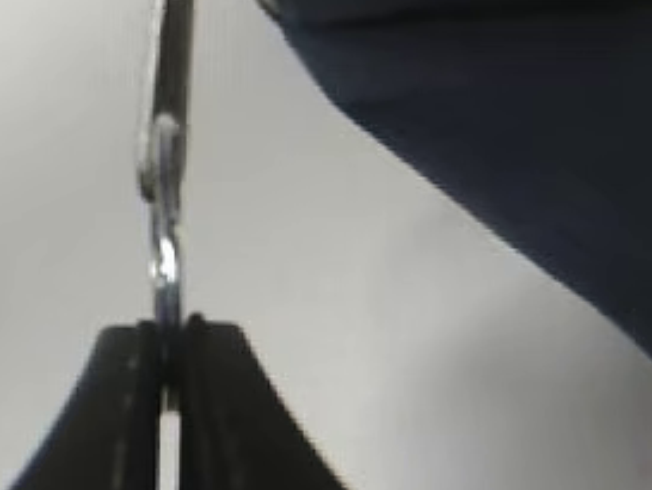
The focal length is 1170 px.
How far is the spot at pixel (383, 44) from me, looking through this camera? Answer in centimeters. Approximately 11.4 centimeters
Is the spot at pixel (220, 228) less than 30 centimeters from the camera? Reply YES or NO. YES
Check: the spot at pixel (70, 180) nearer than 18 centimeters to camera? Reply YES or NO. NO
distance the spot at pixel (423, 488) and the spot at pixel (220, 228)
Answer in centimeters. Approximately 6.0 centimeters
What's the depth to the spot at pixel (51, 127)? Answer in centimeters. Approximately 23.6 centimeters
